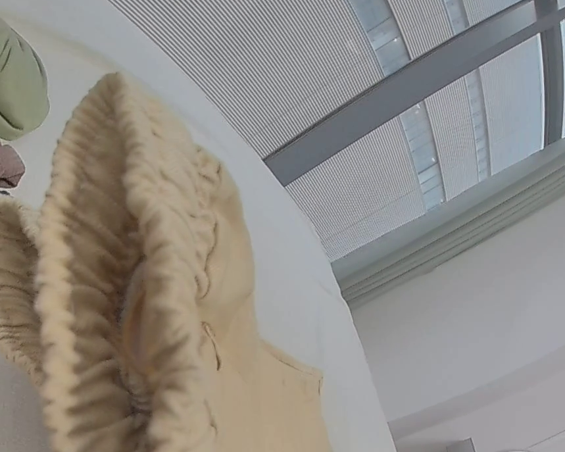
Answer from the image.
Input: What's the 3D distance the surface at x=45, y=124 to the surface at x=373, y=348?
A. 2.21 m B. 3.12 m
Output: A. 2.21 m
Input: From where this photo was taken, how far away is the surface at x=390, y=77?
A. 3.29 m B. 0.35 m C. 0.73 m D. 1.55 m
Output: D. 1.55 m
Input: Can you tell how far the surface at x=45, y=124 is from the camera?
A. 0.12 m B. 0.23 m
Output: B. 0.23 m
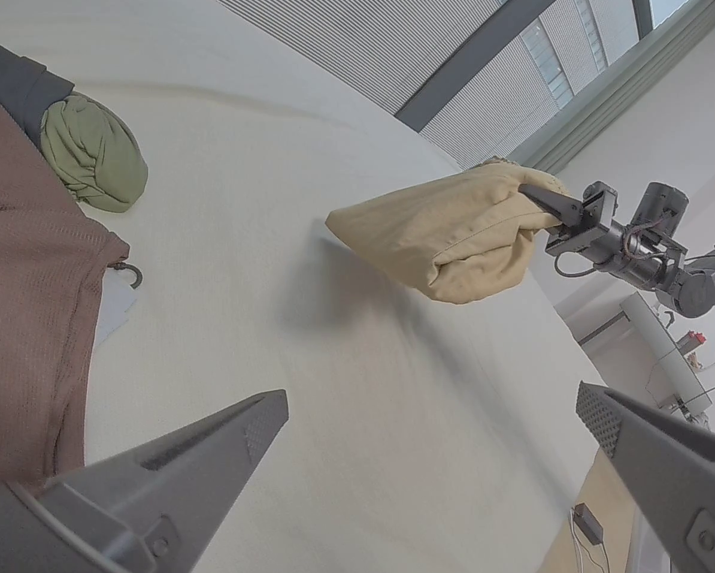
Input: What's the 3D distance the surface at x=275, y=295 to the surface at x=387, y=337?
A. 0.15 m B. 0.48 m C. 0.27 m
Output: A. 0.15 m
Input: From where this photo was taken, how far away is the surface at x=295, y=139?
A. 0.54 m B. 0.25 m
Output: A. 0.54 m
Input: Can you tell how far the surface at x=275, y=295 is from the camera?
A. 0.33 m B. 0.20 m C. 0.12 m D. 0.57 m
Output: A. 0.33 m
